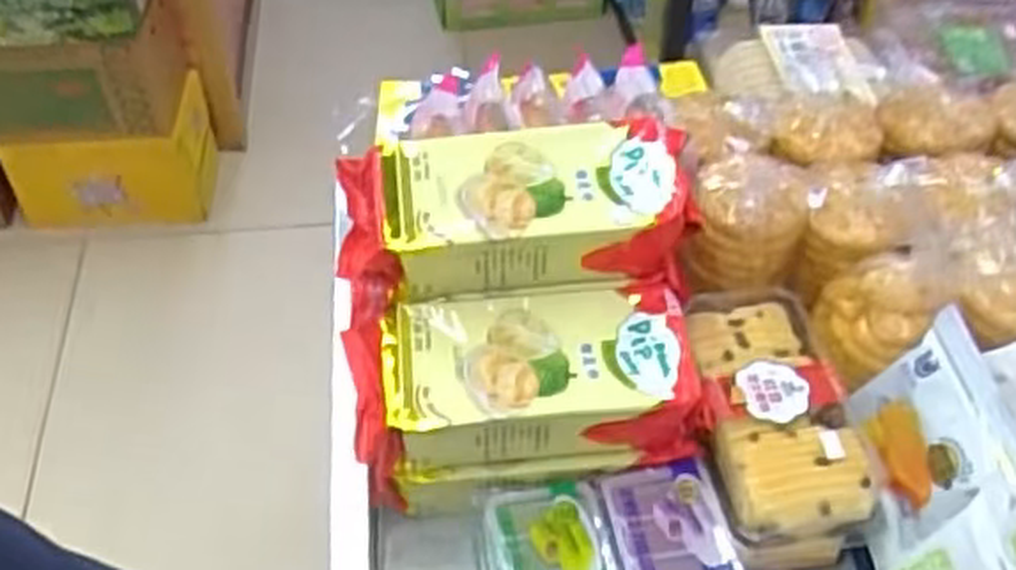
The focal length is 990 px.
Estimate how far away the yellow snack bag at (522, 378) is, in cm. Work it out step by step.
Edges: (357, 396), (695, 364)
Physical span ≈ 24.3 cm
Span in the image = √((695 − 357)² + (396 − 364)²) = 340 px
Distance from the camera = focal length × physical span / span in the image = 990 × 24.3 / 340 = 70.8 cm
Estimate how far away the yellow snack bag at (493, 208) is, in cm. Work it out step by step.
Edges: (351, 219), (691, 201)
Physical span ≈ 24.9 cm
Span in the image = √((691 − 351)² + (219 − 201)²) = 340 px
Distance from the camera = focal length × physical span / span in the image = 990 × 24.9 / 340 = 72.5 cm
